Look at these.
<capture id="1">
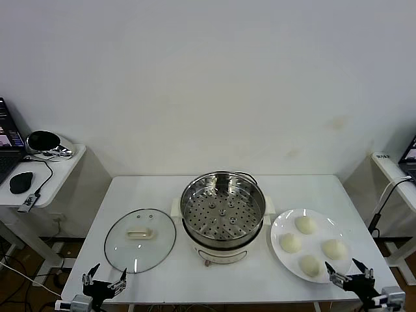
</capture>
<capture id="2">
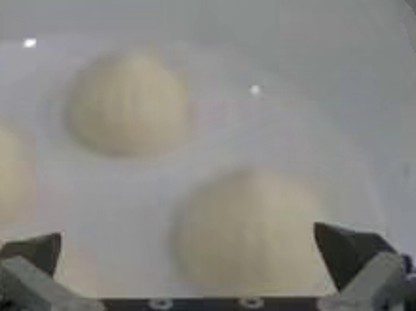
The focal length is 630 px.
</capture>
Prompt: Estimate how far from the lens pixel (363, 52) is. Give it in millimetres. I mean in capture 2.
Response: 595

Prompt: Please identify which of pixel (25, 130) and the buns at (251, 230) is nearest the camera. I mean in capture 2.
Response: buns at (251, 230)

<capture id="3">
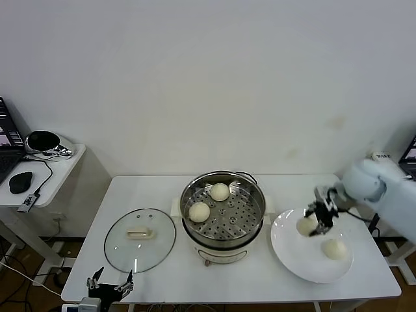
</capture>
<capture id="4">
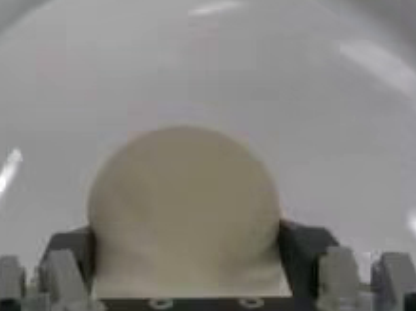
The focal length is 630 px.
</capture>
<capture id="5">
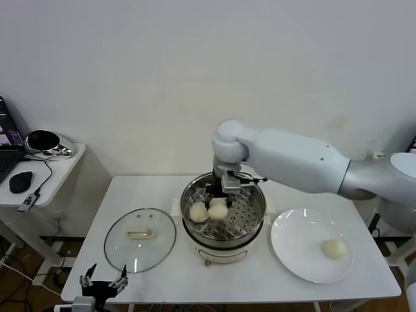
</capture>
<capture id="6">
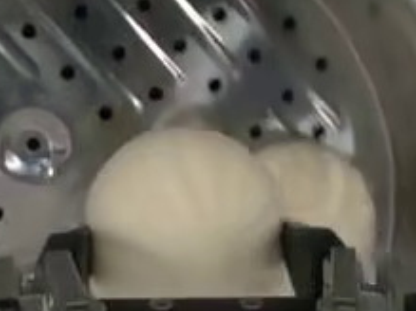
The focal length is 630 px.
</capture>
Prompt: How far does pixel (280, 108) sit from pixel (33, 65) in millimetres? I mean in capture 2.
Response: 186

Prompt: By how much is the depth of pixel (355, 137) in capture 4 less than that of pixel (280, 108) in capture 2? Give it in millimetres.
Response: 93

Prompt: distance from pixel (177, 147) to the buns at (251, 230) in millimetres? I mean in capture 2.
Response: 124

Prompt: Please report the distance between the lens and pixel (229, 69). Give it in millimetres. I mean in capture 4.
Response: 325

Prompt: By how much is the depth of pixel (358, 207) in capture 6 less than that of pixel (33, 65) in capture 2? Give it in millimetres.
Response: 177

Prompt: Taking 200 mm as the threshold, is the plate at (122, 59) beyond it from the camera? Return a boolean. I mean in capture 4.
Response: true

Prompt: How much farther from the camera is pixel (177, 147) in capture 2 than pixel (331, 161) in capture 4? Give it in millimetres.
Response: 82

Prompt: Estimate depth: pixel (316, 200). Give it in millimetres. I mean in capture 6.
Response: 282

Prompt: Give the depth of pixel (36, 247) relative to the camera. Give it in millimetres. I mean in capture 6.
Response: 291

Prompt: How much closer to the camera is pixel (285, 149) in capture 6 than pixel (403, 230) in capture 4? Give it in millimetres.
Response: 63

